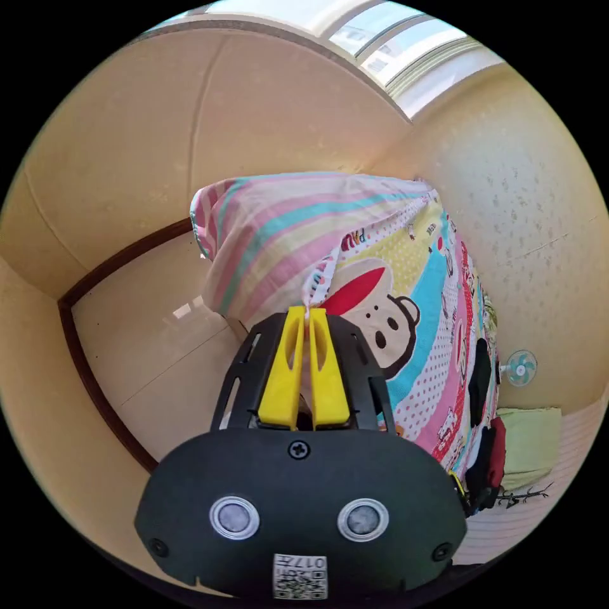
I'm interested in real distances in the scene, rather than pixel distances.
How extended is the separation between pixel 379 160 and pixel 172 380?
2213mm

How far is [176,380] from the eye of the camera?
0.662m

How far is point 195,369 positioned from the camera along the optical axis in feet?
2.360

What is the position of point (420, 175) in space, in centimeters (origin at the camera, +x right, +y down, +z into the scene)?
(94.2, -112.2, 107.8)

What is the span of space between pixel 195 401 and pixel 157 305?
0.528 m

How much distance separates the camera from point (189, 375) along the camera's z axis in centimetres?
69.8

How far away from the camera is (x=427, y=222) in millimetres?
591

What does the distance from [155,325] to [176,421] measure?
1.572 ft

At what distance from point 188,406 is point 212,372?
0.682ft

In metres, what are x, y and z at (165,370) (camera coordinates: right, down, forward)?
(-0.682, 0.293, 0.658)

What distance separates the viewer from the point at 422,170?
1044 millimetres

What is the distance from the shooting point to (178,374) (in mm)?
678

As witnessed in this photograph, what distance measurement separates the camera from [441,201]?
106.1 centimetres

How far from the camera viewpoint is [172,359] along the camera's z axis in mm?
691

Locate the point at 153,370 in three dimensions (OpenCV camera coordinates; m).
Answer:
(-0.742, 0.294, 0.629)

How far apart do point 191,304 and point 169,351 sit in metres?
0.264

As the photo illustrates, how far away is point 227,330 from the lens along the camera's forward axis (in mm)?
844

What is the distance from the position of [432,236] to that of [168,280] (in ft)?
4.165
